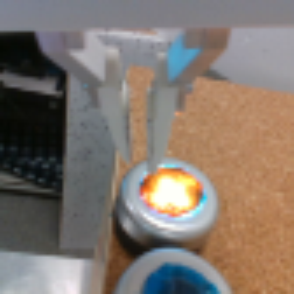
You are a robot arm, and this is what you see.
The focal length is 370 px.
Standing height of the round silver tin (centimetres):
3.8
